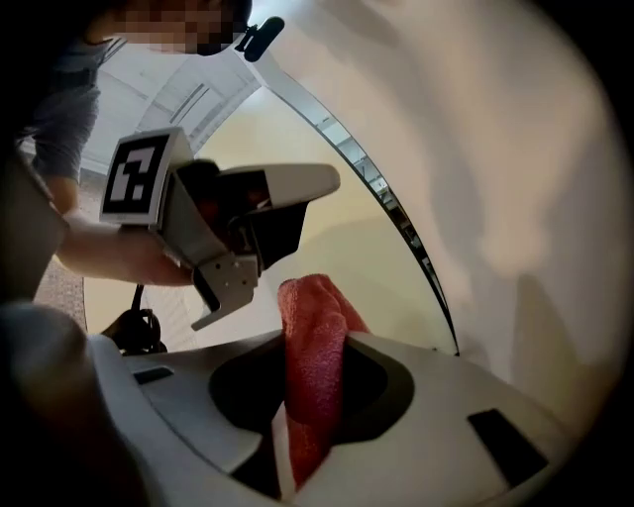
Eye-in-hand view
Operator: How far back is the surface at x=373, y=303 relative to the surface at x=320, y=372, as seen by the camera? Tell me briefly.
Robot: About 32.9 cm.
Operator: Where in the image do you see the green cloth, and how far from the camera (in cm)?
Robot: I don't see a green cloth.
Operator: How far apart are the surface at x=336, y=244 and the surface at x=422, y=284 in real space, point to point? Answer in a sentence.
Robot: That's roughly 26.9 cm.
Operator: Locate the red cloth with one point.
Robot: x=308, y=302
